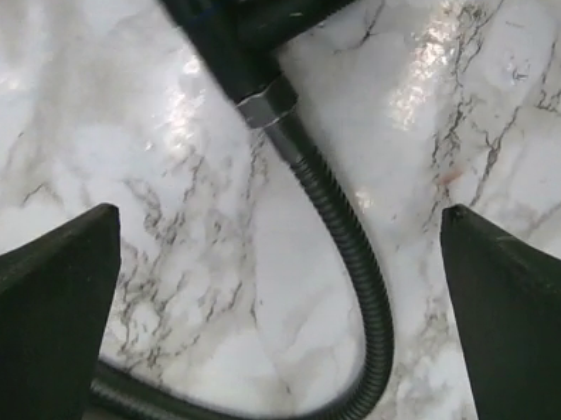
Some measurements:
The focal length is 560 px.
Along the tool's pointing axis, how far past the tip is the black cylindrical fitting @ [291, 6]?
1. 5.0 cm
2. 7.2 cm
2. 7.2 cm
Relative to the TCP, is the ribbed black hose @ [118, 391] off to the right?
1. Yes
2. No
2. No
Operator check: the black pipe fitting @ [234, 34] left or right of TCP?
1. left
2. right
1. left
How far in front of the tool tip does the black pipe fitting @ [234, 34] sit along the gripper's pointing direction, ignoring sideways offset?
1. 12.0 cm
2. 6.8 cm
3. 3.8 cm
4. 2.2 cm
2. 6.8 cm
Does the direction the gripper faces take it within 3 cm of the black cylindrical fitting @ [291, 6]?
1. Yes
2. No
1. Yes
